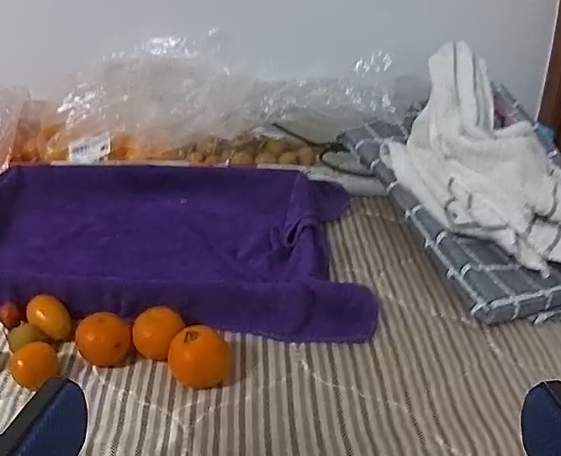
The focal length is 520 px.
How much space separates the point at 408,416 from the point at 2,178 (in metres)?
0.475

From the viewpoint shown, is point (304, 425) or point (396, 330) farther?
point (396, 330)

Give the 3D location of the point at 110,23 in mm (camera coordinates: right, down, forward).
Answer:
(-220, -261, 607)

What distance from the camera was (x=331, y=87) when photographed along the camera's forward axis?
0.552 meters

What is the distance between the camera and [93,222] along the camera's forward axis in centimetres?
50.1

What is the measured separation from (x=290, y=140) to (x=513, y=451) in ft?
1.446

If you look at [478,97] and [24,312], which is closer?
[24,312]

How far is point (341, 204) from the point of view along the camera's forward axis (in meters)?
0.529

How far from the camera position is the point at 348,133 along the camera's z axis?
1.932ft

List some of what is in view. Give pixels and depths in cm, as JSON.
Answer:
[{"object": "folded grey plaid cloth", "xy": [502, 288], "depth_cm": 39.2}, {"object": "purple towel", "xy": [141, 241], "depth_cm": 47.7}]

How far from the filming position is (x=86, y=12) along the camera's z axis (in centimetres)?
59.5

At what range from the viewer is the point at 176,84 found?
61.4 cm

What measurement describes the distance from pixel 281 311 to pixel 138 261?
151 mm

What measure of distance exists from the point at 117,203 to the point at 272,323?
9.80 inches

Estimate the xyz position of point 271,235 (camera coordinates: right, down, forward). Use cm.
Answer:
(-0.9, 0.7, 48.4)

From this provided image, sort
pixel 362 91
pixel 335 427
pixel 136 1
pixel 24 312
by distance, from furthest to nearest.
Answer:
pixel 136 1, pixel 362 91, pixel 24 312, pixel 335 427

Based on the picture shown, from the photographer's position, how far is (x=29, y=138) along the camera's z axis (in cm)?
59.8

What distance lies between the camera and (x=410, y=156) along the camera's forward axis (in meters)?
0.501
